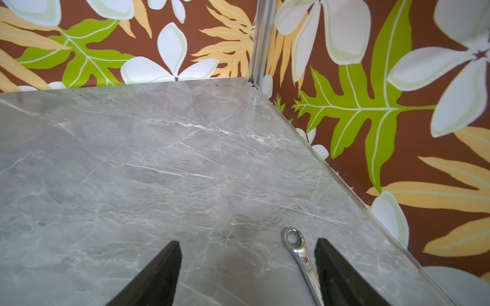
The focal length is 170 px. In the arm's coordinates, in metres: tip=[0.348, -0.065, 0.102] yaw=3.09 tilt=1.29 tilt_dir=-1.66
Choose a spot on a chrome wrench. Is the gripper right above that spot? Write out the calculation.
Chrome wrench: pixel (299, 251)
Where the gripper would land: (233, 290)
Error right in the picture ~ 0.069 m
Error up in the picture ~ 0.033 m
Picture right, in the arm's axes = (cos(yaw), sin(yaw)) = (cos(3.09), sin(3.09)) = (-0.999, 0.052)
Picture up, in the arm's axes = (-sin(yaw), cos(yaw)) = (-0.052, -0.999)
Move = error right * picture right + error up * picture up = 0.069 * (-0.999, 0.052) + 0.033 * (-0.052, -0.999) = (-0.071, -0.029) m
Goal = tip + move = (0.348, -0.065) + (-0.071, -0.029) = (0.277, -0.094) m
Distance to move = sqrt((-0.071)**2 + (-0.029)**2) = 0.077 m
Lined up (within 0.02 m)? 0.077 >= 0.02, so no
